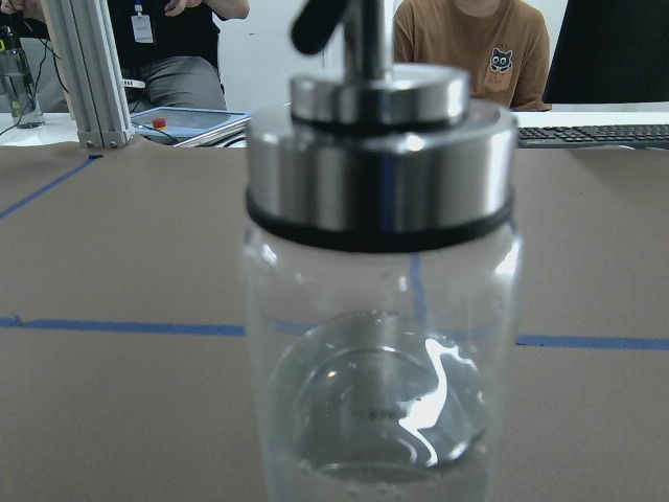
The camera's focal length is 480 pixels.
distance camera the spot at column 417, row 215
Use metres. 0.104 metres
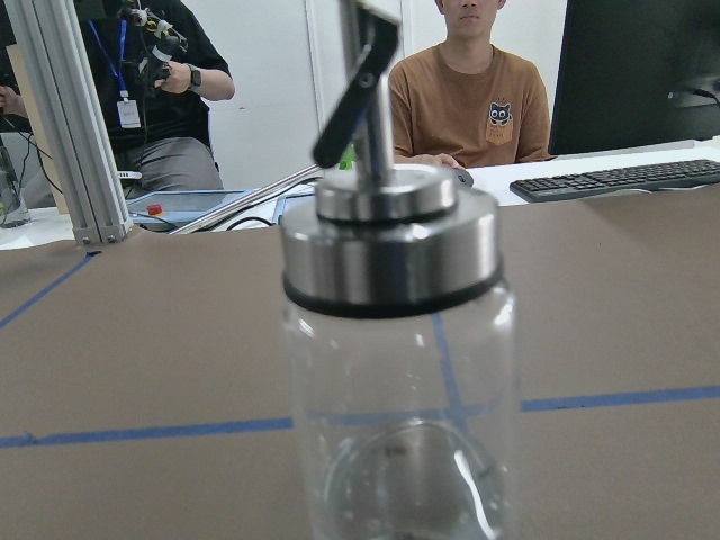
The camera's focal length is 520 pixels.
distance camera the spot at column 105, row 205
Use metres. 0.642 metres
